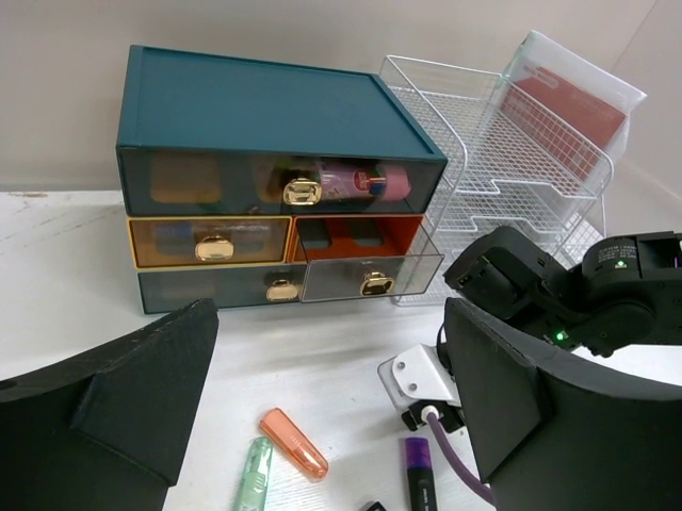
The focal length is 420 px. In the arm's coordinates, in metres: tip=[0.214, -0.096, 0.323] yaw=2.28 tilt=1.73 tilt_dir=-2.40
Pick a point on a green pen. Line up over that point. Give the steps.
Green pen: pixel (257, 468)
Spot straight below the gripper: below the picture
Offset right in the picture ≈ -0.013 m
Offset up in the picture ≈ 0.062 m
Picture right, in the arm's axes = (cos(yaw), sin(yaw)) = (cos(2.28), sin(2.28)) = (-0.651, 0.759)
Picture up, in the arm's axes = (-sin(yaw), cos(yaw)) = (-0.759, -0.651)
Move = offset right · picture right + offset up · picture up = -0.013 · (-0.651, 0.759) + 0.062 · (-0.759, -0.651) = (-0.039, -0.050) m
Target = tip + move = (0.214, -0.096) + (-0.039, -0.050) = (0.175, -0.146) m
Distance to move = √((-0.039)² + (-0.050)²) = 0.063 m
Lined up already (within 0.02 m)? 0.063 ≥ 0.02, so no
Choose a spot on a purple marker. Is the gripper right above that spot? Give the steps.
Purple marker: pixel (420, 473)
Spot straight below the gripper: below the picture
Offset right in the picture ≈ 0.150 m
Offset up in the picture ≈ 0.070 m
Picture right, in the arm's axes = (cos(yaw), sin(yaw)) = (cos(2.28), sin(2.28)) = (-0.651, 0.759)
Picture up, in the arm's axes = (-sin(yaw), cos(yaw)) = (-0.759, -0.651)
Move = offset right · picture right + offset up · picture up = 0.150 · (-0.651, 0.759) + 0.070 · (-0.759, -0.651) = (-0.151, 0.068) m
Target = tip + move = (0.214, -0.096) + (-0.151, 0.068) = (0.063, -0.028) m
Distance to move = √((-0.151)² + 0.068²) = 0.166 m
Lined up (within 0.02 m)? 0.166 ≥ 0.02, so no
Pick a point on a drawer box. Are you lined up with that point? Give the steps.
Drawer box: pixel (224, 135)
Spot straight below the gripper: below the picture
Offset right in the picture ≈ -0.091 m
Offset up in the picture ≈ 0.270 m
Picture right, in the arm's axes = (cos(yaw), sin(yaw)) = (cos(2.28), sin(2.28)) = (-0.651, 0.759)
Picture up, in the arm's axes = (-sin(yaw), cos(yaw)) = (-0.759, -0.651)
Move = offset right · picture right + offset up · picture up = -0.091 · (-0.651, 0.759) + 0.270 · (-0.759, -0.651) = (-0.146, -0.245) m
Target = tip + move = (0.214, -0.096) + (-0.146, -0.245) = (0.068, -0.341) m
Distance to move = √((-0.146)² + (-0.245)²) = 0.285 m
Lined up (within 0.02 m)? 0.285 ≥ 0.02, so no
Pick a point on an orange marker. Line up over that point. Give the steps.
Orange marker: pixel (278, 426)
Spot straight below the gripper: below the picture
Offset right in the picture ≈ 0.002 m
Offset up in the picture ≈ 0.105 m
Picture right, in the arm's axes = (cos(yaw), sin(yaw)) = (cos(2.28), sin(2.28)) = (-0.651, 0.759)
Picture up, in the arm's axes = (-sin(yaw), cos(yaw)) = (-0.759, -0.651)
Move = offset right · picture right + offset up · picture up = 0.002 · (-0.651, 0.759) + 0.105 · (-0.759, -0.651) = (-0.081, -0.067) m
Target = tip + move = (0.214, -0.096) + (-0.081, -0.067) = (0.133, -0.163) m
Distance to move = √((-0.081)² + (-0.067)²) = 0.105 m
Lined up already (within 0.02 m)? 0.105 ≥ 0.02, so no
